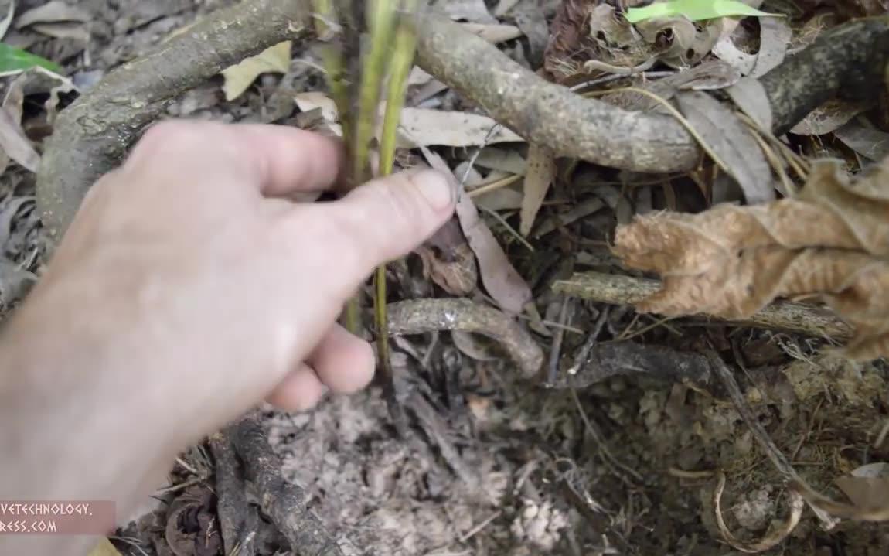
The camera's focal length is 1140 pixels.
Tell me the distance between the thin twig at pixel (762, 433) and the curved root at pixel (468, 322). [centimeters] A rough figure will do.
Around 16 centimeters.
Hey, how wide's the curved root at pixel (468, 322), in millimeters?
Around 16 millimeters.
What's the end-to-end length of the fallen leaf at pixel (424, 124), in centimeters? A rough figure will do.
Around 13 centimeters.
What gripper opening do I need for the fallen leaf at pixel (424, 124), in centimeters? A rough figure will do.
Around 2 centimeters.
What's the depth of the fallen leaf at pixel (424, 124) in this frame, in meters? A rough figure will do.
Around 0.63 meters.
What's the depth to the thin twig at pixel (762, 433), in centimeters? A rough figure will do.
Around 55 centimeters.
